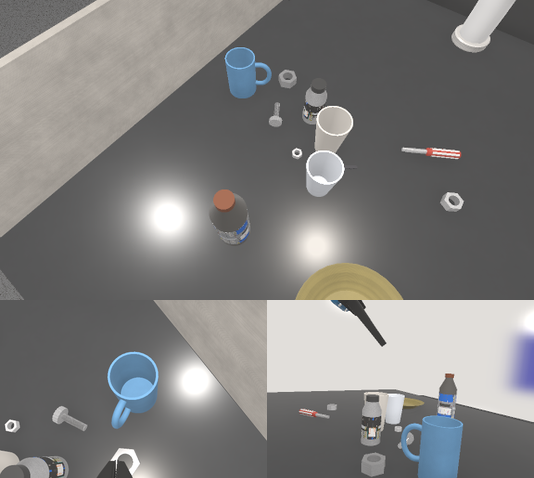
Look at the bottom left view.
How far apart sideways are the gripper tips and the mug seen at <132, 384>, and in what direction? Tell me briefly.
Maybe 0.7 cm right.

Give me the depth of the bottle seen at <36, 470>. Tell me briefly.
That's 26.2 cm.

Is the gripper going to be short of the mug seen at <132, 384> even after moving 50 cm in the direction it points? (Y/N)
N

